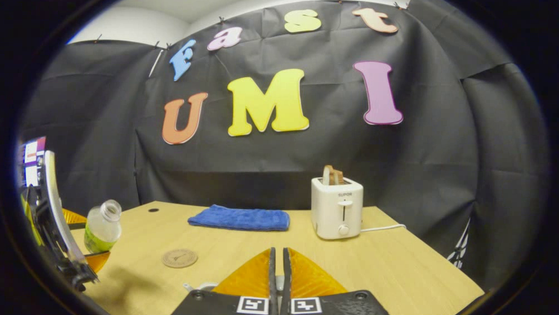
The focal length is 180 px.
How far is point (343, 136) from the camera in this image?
0.664 meters

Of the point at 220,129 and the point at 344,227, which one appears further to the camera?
the point at 220,129

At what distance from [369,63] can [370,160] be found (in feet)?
1.526

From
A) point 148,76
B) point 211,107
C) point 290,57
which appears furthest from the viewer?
point 148,76

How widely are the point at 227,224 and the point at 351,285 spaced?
45.0cm

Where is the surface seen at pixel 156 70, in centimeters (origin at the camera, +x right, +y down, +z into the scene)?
(-102.7, -90.2, 112.5)

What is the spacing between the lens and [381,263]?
0.287 meters

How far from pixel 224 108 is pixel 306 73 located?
0.423 metres

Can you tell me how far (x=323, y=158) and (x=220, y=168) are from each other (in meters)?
0.466

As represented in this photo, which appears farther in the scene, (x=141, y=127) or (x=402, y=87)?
(x=141, y=127)

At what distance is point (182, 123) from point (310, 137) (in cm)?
71.4

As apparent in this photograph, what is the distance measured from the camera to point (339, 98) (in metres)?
0.665

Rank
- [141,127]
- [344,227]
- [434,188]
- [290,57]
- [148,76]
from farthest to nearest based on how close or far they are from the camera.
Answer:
1. [148,76]
2. [141,127]
3. [290,57]
4. [434,188]
5. [344,227]

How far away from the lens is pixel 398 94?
1.895ft

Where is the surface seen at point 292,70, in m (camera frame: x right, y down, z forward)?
(0.056, -0.449, 0.742)

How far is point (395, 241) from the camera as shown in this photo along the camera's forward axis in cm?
37.4

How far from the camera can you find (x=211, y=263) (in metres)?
0.330

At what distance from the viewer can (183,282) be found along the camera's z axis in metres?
0.237

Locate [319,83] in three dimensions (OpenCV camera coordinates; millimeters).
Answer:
(165, -353, 698)

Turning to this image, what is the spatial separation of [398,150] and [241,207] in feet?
2.427

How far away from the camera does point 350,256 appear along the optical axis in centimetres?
34.6

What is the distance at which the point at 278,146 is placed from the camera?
0.750 metres

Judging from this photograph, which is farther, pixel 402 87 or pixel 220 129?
pixel 220 129
